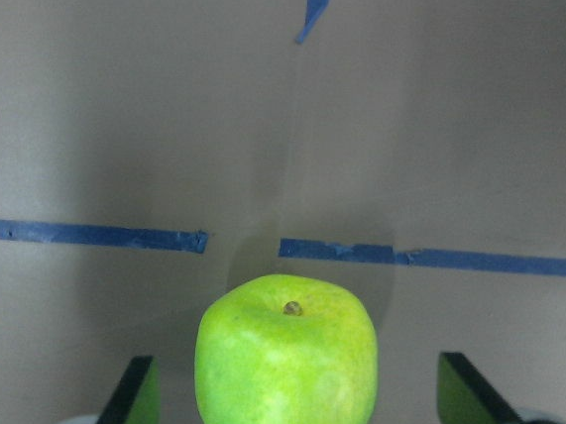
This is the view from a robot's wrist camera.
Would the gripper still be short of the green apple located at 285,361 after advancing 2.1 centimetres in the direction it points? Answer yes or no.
no
